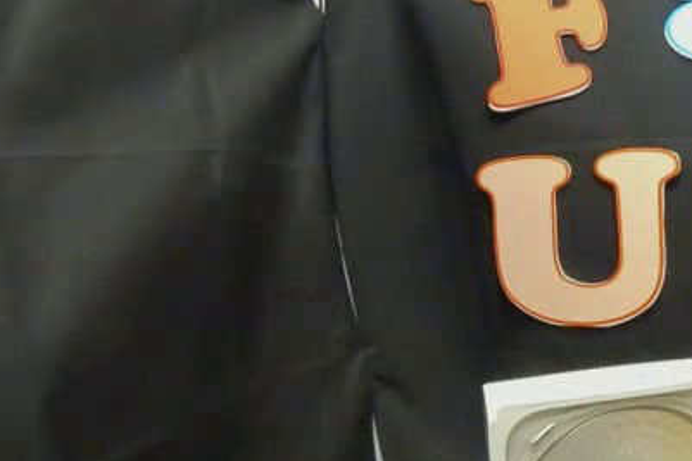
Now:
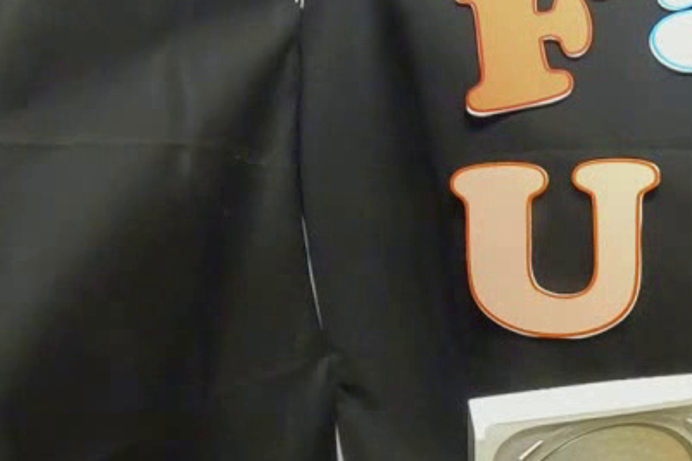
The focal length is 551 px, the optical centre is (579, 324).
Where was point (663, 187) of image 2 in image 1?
[685, 175]
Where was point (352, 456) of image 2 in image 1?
[389, 446]
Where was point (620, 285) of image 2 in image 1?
[645, 273]
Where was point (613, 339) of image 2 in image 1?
[640, 326]
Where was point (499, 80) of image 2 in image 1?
[519, 75]
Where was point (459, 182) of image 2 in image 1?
[485, 176]
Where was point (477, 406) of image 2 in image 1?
[490, 391]
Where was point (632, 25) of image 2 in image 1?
[646, 16]
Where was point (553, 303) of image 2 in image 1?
[580, 291]
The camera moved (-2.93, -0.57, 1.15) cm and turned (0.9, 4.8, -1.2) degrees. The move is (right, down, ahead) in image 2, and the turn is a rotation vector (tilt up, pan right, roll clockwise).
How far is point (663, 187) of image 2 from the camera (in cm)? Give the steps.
In image 1: (685, 175)
Lens distortion: too large to triangulate
Depth by eye ~ 80.9 cm
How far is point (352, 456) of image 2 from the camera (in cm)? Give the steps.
In image 1: (389, 446)
Lens distortion: too large to triangulate
Depth by eye ~ 96.7 cm
